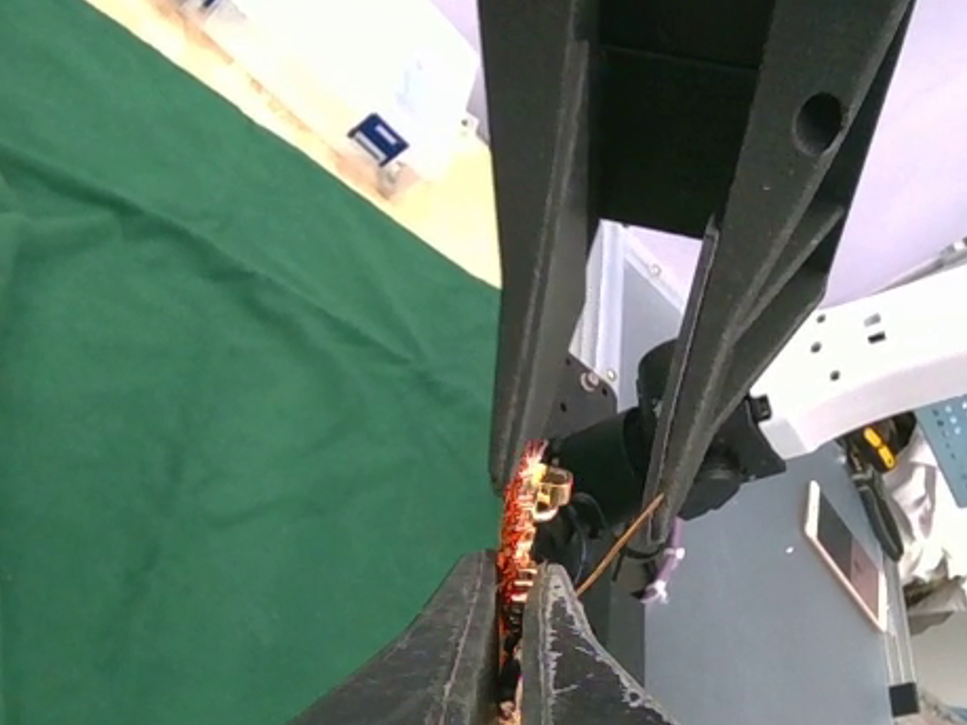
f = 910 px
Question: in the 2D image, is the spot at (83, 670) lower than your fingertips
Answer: Yes.

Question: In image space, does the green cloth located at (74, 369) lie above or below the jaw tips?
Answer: The green cloth located at (74, 369) appears above the jaw tips in the frame.

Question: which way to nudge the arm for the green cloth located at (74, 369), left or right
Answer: It's left for the green cloth.

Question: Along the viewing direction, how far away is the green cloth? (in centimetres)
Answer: The depth is 34.9 centimeters.

